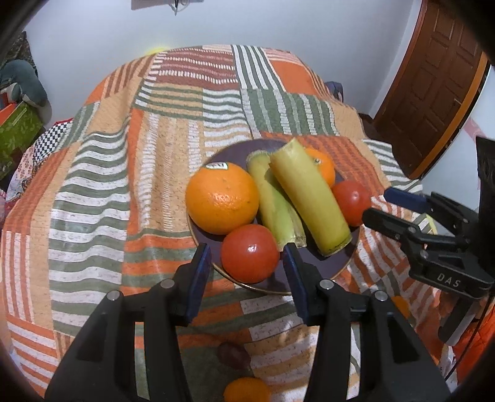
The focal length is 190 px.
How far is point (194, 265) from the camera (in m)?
0.093
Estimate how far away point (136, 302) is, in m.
0.065
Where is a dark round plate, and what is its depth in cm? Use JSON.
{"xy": [330, 265], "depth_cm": 16.5}
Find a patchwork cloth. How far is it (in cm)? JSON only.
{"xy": [98, 221], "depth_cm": 16.4}
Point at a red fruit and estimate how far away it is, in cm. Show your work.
Location: (250, 256)
Edges: (222, 263), (276, 245)
Apparent size = √((276 − 222)² + (263 − 245)²) = 57 px
Physical size ≈ 4.3 cm
Distance from the camera = focal length × physical size / apparent size = 190 × 4.3 / 57 = 14.3 cm
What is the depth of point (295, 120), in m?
0.343
